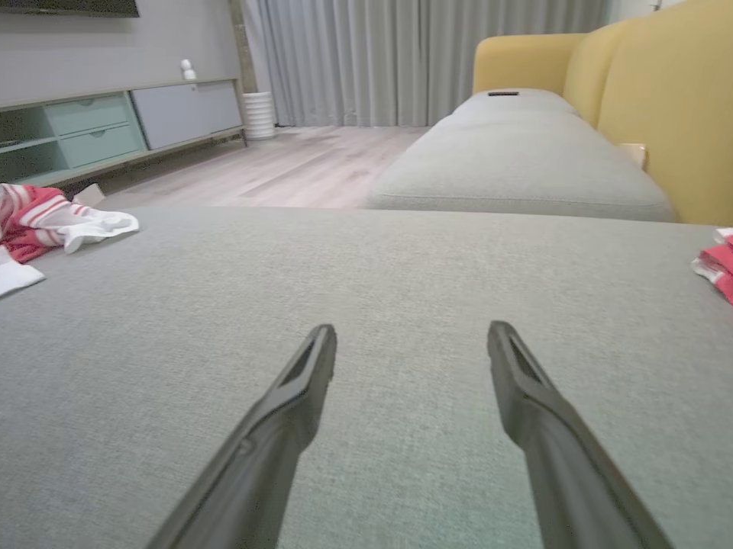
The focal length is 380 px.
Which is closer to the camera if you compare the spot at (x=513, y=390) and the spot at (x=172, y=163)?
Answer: the spot at (x=513, y=390)
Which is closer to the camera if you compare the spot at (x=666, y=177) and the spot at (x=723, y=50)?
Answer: the spot at (x=723, y=50)
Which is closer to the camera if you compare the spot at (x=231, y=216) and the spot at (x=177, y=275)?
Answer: the spot at (x=177, y=275)
